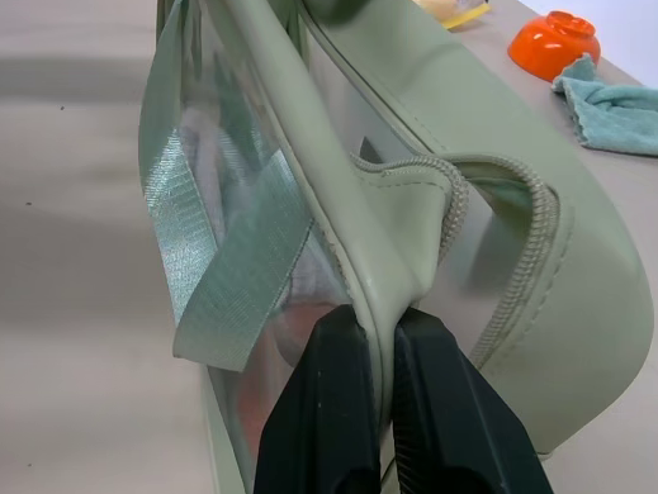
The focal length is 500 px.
Operator: Work out how far pixel (x=24, y=218) is from the camera's viewpoint.
Robot: approx. 0.270 meters
Operator: Depth to pixel (x=99, y=456), please.
Robot: approx. 0.195 meters
Operator: How much distance separates the camera from pixel (x=422, y=81)?
Robot: approx. 0.144 meters
Operator: What's the distance to pixel (x=596, y=143) from the camera position?
Robot: approx. 0.486 meters
Operator: How do pixel (x=463, y=70) and pixel (x=488, y=373) compare, which is closer to the camera?
Robot: pixel (x=488, y=373)
Operator: What's the depth of pixel (x=478, y=236) in this frame?
Robot: approx. 0.104 meters
